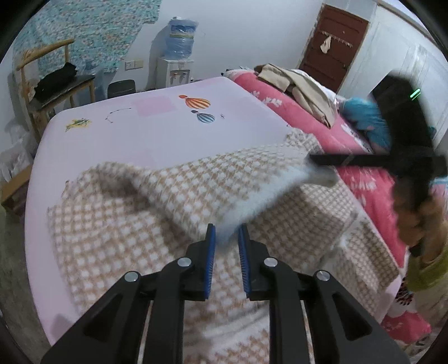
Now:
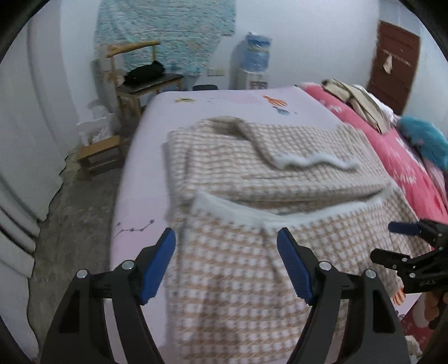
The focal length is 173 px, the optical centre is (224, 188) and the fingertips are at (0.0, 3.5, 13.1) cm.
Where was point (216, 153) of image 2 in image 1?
[105, 257]
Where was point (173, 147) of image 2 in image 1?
[54, 242]
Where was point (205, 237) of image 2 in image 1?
out of view
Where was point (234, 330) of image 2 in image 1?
out of view
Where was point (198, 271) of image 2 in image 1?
out of view
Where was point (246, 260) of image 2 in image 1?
out of view
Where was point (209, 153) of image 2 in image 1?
[97, 257]
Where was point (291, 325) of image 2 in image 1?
out of view
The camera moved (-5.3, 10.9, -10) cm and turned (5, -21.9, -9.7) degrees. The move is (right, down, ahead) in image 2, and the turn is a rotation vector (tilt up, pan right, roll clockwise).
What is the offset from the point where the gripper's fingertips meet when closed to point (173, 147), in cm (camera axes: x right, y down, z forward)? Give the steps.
In image 1: (54, 242)
Lens distortion: too large to triangulate
Depth ~ 26.7 cm
Right of the camera ~ -8.3 cm
Down from the camera ~ -6.7 cm
From the fingertips = (right, down, depth) - fingertips = (-8.3, -6.7, 26.7) - (0.0, 3.5, 13.1) = (-8.3, -10.2, 13.6) cm
Between the fingers? no
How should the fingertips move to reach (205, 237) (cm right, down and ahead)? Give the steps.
In image 1: out of view, so can't triangulate
Depth ~ 17.4 cm
Right of the camera ~ -2.0 cm
Down from the camera ~ 5.1 cm
From the fingertips = (right, down, depth) - fingertips = (-2.0, 5.1, 17.4) - (0.0, 3.5, 13.1) = (-2.0, 1.6, 4.3) cm
Between the fingers? no
